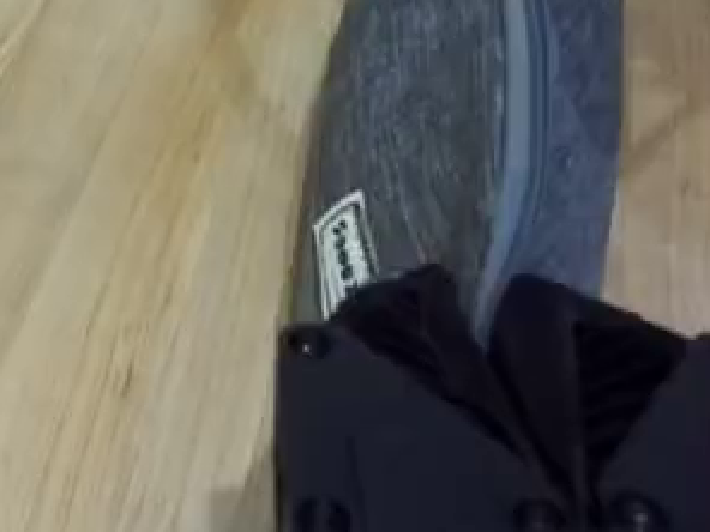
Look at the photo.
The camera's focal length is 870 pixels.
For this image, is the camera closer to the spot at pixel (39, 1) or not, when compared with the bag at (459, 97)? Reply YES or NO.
NO
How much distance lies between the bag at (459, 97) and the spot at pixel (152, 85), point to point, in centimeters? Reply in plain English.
The spot at pixel (152, 85) lies at a distance from the bag at (459, 97) of about 14.7 centimetres.
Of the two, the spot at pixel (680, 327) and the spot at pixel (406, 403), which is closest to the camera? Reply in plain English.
Of the spot at pixel (680, 327) and the spot at pixel (406, 403), the camera is closer to the spot at pixel (406, 403).
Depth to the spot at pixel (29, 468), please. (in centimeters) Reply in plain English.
The z-distance from the camera to the spot at pixel (29, 468) is 23.2 centimetres.
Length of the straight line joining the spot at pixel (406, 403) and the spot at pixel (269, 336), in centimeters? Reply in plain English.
The distance separating the spot at pixel (406, 403) and the spot at pixel (269, 336) is roughly 14.2 centimetres.
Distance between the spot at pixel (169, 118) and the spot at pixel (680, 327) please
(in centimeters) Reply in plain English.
The vector from the spot at pixel (169, 118) to the spot at pixel (680, 327) has a length of 18.5 centimetres.
